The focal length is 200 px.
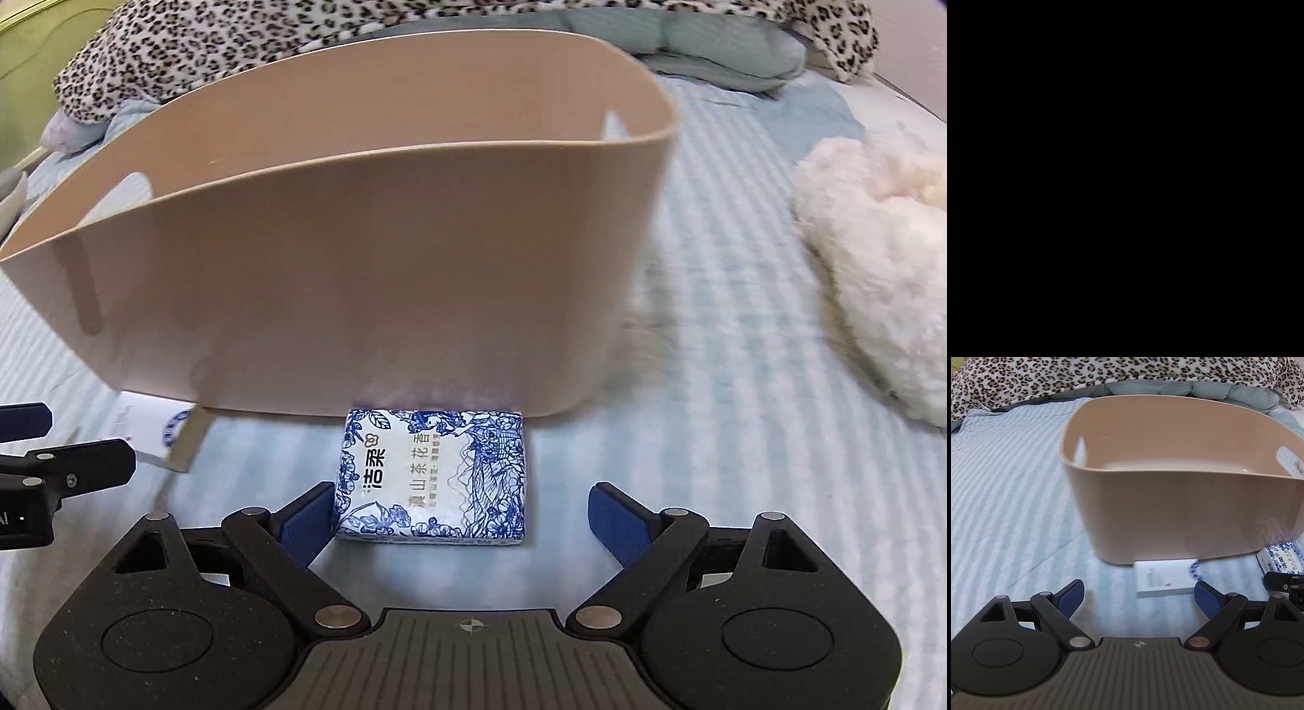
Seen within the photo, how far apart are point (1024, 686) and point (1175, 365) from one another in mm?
713

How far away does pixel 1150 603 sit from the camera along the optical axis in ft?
0.562

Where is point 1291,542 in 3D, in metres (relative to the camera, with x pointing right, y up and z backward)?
(0.196, -0.011, -0.185)

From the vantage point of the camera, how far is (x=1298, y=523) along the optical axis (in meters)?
0.156

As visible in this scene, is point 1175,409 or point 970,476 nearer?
point 1175,409

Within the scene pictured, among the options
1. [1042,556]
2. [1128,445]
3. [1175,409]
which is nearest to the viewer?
[1042,556]

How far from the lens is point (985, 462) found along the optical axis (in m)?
0.319

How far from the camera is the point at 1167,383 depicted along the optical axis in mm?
524

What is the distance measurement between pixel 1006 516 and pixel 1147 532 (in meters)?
0.195

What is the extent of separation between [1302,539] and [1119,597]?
267 millimetres

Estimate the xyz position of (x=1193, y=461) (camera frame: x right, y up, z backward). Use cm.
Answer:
(10.8, 11.9, -30.7)

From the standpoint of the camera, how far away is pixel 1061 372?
0.464 metres

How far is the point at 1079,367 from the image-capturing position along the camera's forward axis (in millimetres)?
460

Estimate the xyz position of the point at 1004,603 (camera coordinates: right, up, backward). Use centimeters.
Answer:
(-6.1, -3.4, -8.2)

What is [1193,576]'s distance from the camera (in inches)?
6.74

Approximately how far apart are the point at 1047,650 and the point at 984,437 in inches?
23.45

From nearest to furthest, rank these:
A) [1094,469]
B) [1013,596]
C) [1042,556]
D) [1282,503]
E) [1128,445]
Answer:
1. [1094,469]
2. [1282,503]
3. [1013,596]
4. [1042,556]
5. [1128,445]

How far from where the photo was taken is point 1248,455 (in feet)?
0.951

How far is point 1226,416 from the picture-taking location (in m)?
0.248

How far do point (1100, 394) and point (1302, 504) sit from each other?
0.670 metres

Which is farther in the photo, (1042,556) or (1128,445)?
(1128,445)

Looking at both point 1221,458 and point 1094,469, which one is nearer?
point 1094,469

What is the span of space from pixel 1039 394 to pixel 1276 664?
76.7 centimetres
